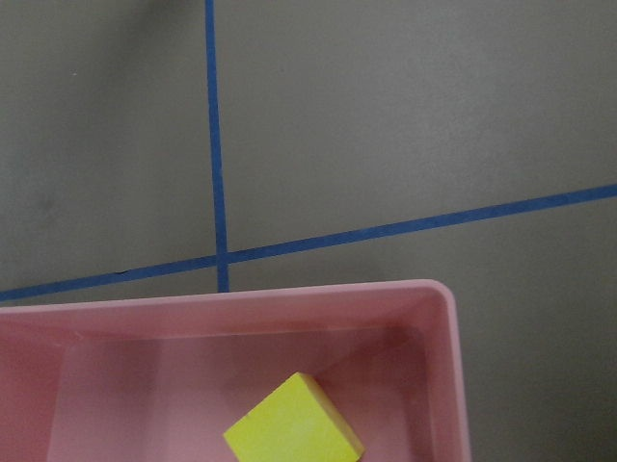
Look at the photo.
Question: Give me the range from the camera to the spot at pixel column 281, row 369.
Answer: About 340 millimetres

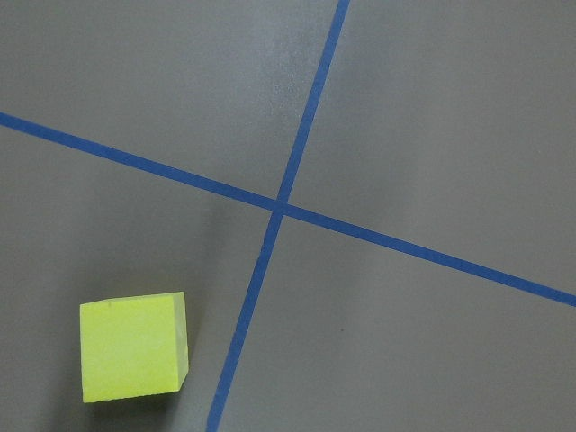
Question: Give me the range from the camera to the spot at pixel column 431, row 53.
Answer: About 393 millimetres

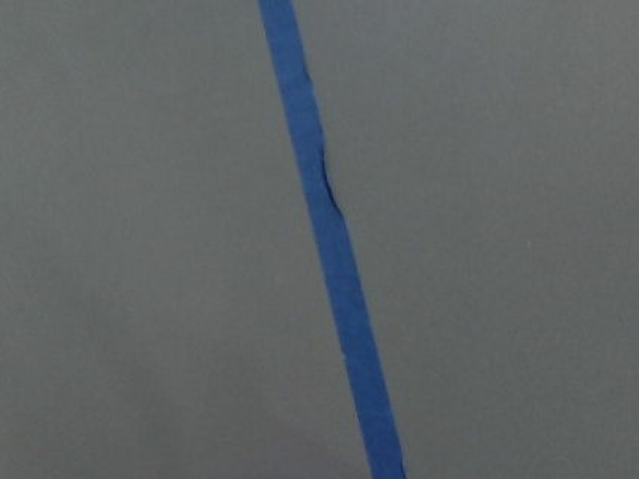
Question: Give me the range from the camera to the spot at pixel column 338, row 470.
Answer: About 201 millimetres

